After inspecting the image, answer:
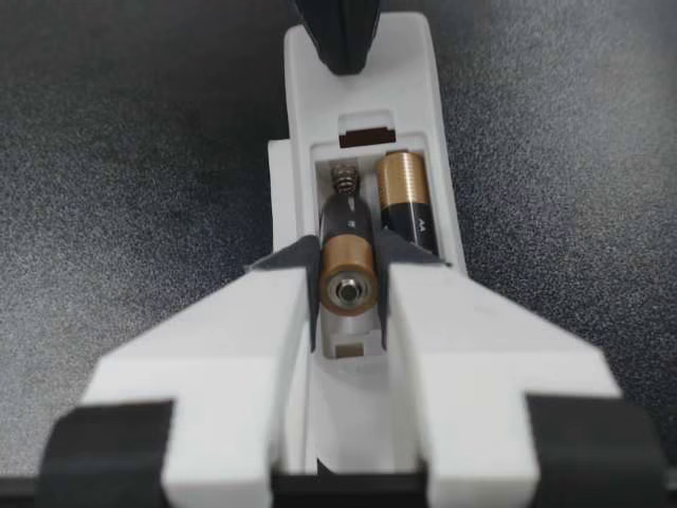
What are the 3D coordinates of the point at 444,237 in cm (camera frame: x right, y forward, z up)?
(2.8, 17.2, 0.7)

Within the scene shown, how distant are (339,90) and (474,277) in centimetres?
6.6

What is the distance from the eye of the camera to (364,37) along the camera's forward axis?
178mm

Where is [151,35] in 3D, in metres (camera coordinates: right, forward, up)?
(-0.065, 0.238, 0.081)

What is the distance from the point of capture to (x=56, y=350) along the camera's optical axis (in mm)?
194

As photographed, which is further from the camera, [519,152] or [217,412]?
[519,152]

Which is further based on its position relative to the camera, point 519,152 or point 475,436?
point 519,152

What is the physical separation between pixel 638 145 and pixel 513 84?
0.043 meters

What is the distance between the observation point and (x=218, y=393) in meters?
0.064

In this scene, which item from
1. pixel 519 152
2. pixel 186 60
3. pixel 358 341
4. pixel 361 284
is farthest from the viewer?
pixel 186 60

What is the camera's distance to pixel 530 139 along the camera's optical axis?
0.688 ft

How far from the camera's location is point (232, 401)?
64 millimetres

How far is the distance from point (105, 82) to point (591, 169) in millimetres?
163

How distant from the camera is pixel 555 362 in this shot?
0.067 metres

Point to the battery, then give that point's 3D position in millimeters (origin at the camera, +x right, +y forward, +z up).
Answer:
(349, 266), at (3, 121, 0)

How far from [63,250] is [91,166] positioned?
30 millimetres

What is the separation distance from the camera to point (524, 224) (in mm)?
199

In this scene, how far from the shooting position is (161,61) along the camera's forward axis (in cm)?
23.3
